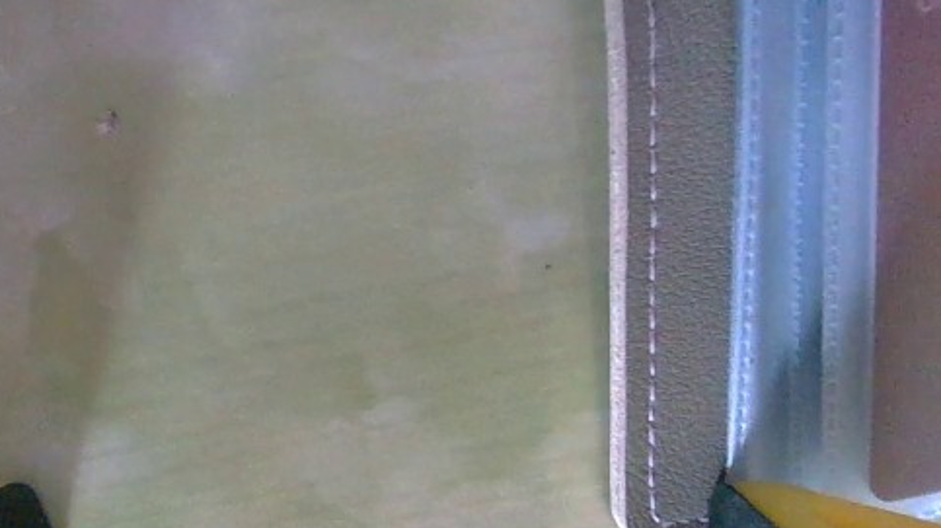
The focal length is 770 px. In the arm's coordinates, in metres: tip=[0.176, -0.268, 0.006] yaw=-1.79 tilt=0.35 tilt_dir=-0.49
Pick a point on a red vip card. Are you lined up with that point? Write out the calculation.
Red vip card: at (930, 205)
Spot straight below the gripper: (369, 472)
Offset right in the image ≈ 0.056 m
Offset up in the image ≈ 0.036 m
Image right, in the arm's axes = (cos(yaw), sin(yaw)) = (cos(-1.79), sin(-1.79)) = (-0.217, -0.976)
Image up, in the arm's axes = (-sin(yaw), cos(yaw)) = (0.976, -0.217)
Move = offset right × image right + offset up × image up = 0.056 × (-0.217, -0.976) + 0.036 × (0.976, -0.217) = (0.023, -0.062) m
Target = tip + move = (0.176, -0.268) + (0.023, -0.062) = (0.199, -0.330) m
Length of the move = √(0.023² + (-0.062)²) = 0.066 m
Lined up (within 0.02 m)? 0.066 ≥ 0.02, so no
